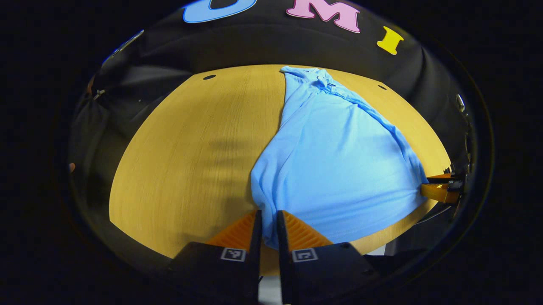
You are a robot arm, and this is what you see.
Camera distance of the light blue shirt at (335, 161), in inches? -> approximately 7.1 in
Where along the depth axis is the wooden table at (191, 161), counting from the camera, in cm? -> approximately 18.1 cm
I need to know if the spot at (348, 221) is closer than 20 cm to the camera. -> yep
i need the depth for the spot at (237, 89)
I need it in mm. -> approximately 324 mm
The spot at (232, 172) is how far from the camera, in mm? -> approximately 173 mm
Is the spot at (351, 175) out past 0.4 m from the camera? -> nope
